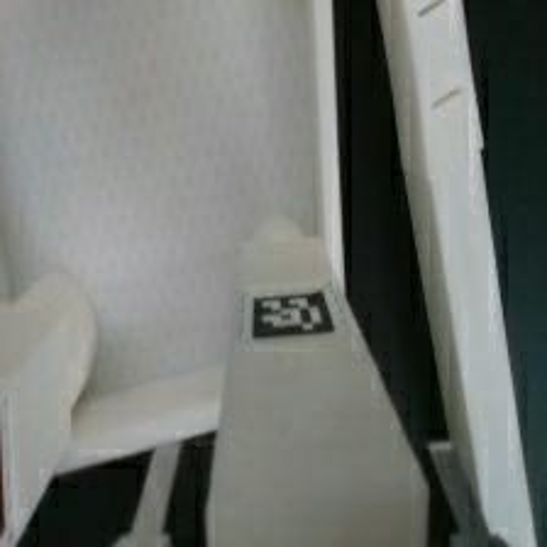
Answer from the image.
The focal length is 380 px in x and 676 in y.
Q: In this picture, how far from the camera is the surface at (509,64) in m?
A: 0.177m
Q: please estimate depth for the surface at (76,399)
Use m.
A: 0.173m
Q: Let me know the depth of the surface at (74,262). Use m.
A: 0.182m
